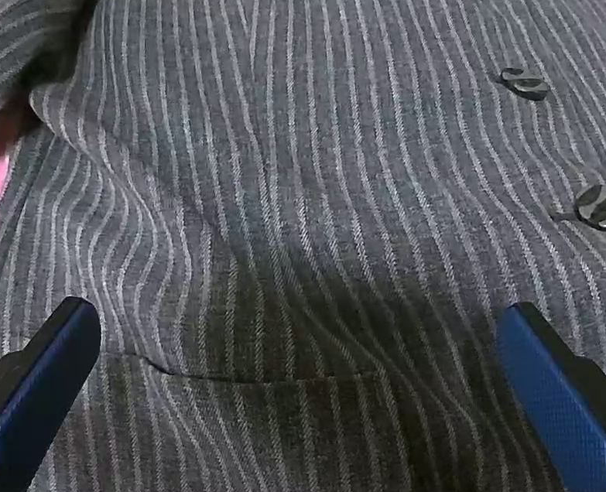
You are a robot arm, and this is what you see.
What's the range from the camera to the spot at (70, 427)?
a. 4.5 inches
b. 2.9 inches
a
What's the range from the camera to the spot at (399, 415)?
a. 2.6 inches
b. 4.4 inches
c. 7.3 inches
b
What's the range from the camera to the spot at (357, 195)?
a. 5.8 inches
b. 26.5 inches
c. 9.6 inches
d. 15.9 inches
a
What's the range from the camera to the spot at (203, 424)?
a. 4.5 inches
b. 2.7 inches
a
